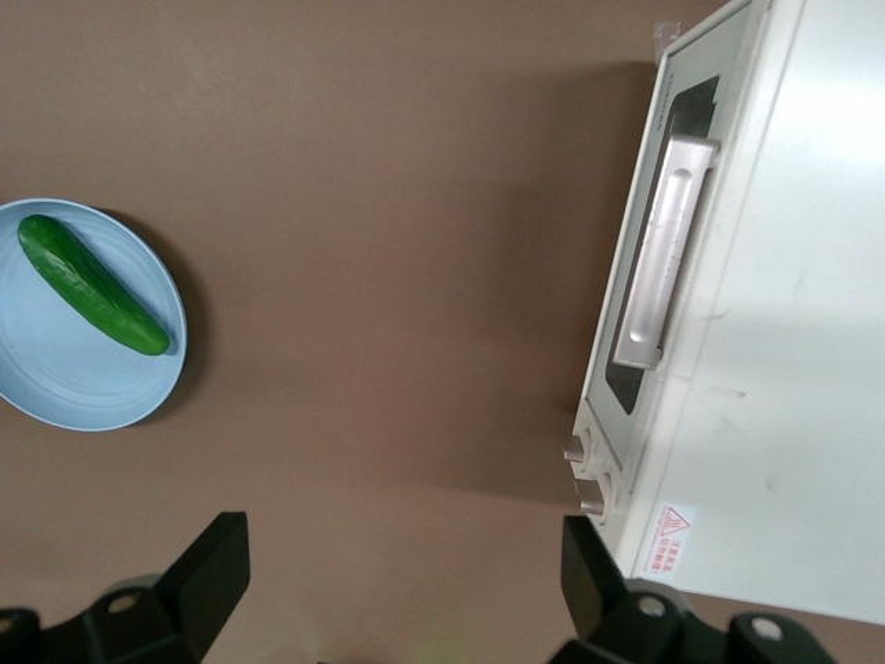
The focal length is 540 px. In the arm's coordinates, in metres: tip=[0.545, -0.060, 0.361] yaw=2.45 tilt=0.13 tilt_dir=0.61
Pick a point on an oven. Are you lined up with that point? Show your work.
Oven: pixel (787, 346)
Going straight down, the gripper lands at: (453, 291)
Error right in the picture ≈ 0.195 m
Error up in the picture ≈ 0.004 m
Picture right, in the arm's axes = (cos(yaw), sin(yaw)) = (cos(2.45), sin(2.45)) = (-0.770, 0.638)
Picture up, in the arm's axes = (-sin(yaw), cos(yaw)) = (-0.638, -0.770)
Move = error right × picture right + error up × picture up = 0.195 × (-0.770, 0.638) + 0.004 × (-0.638, -0.770) = (-0.153, 0.121) m
New position = tip + move = (0.545, -0.060) + (-0.153, 0.121) = (0.392, 0.061) m
Distance to move = √((-0.153)² + 0.121²) = 0.195 m
Lined up (within 0.02 m)? 0.195 ≥ 0.02, so no
